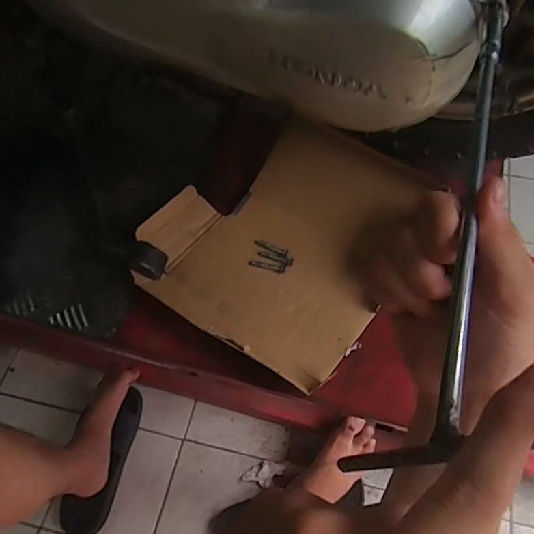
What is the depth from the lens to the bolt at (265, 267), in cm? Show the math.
Edges: (247, 263), (285, 270)
Actual size parallel to the image plane ≈ 4.4 cm
Apparent size = √((285 − 247)² + (270 − 263)²) = 39 px
Focal length ≈ 490 px
Depth = focal length × actual size ÷ apparent size = 490 × 4.4 ÷ 39 = 55.3 cm
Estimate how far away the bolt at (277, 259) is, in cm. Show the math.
Edges: (257, 253), (293, 262)
Actual size parallel to the image plane ≈ 4.3 cm
Apparent size = √((293 − 257)² + (262 − 253)²) = 37 px
Depth = focal length × actual size ÷ apparent size = 490 × 4.3 ÷ 37 = 56.9 cm
